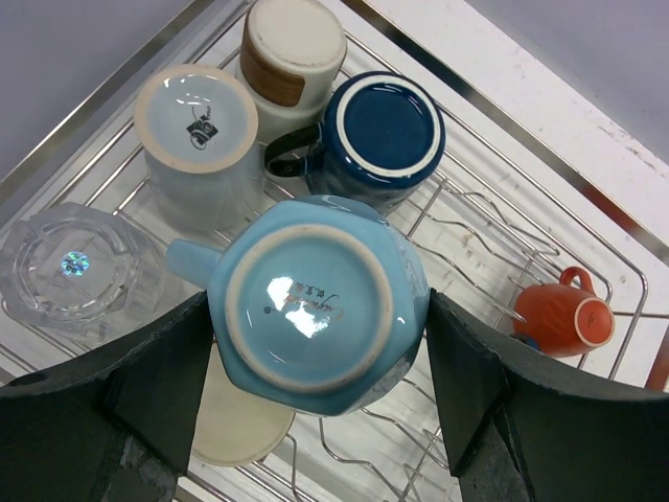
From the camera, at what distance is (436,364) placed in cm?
12.9

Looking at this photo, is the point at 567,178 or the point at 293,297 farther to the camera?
the point at 567,178

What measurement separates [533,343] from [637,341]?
182 millimetres

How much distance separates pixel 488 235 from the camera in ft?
1.296

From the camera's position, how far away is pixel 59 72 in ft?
0.978

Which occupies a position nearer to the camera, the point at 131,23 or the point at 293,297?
the point at 293,297

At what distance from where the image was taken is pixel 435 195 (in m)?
0.384

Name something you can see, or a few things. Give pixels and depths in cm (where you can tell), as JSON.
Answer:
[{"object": "upside-down light blue cup", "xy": [315, 309], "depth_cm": 11.8}, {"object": "clear glass", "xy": [67, 268]}, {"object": "navy mug", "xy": [379, 126], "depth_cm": 26.3}, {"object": "silver wire dish rack", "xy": [505, 158]}, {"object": "grey-blue cup", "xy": [199, 126], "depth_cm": 22.8}, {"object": "orange mug", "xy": [564, 313], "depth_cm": 31.2}]

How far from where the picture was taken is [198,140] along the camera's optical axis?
227 millimetres

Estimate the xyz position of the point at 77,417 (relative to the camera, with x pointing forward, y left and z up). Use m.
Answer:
(0.068, 0.044, -0.028)

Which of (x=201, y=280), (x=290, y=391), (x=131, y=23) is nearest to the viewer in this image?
(x=290, y=391)

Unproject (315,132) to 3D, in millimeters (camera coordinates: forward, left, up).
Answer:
(263, 17, 79)

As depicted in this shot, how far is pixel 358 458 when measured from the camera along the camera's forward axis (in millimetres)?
330

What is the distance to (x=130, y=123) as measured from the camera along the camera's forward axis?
338 mm

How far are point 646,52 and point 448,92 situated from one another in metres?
0.202

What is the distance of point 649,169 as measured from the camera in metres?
0.463

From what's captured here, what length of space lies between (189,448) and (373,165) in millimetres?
189

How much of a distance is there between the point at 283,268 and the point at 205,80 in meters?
0.160
